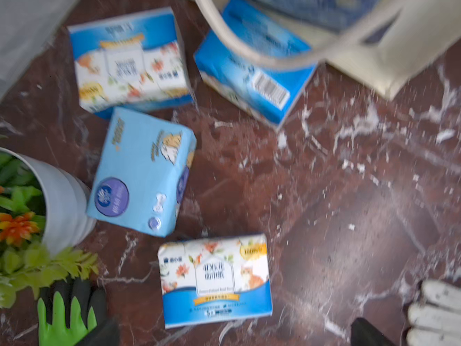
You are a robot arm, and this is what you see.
(1) L/R offset to the white flower pot at (61,200) from the tips?
a. 0.19 m to the right b. 0.19 m to the left
Solution: b.
(2) How far forward, along the gripper's axis, is the white flower pot at (61,200) from the tips of the jaws?
a. 0.31 m b. 0.16 m
Solution: b.
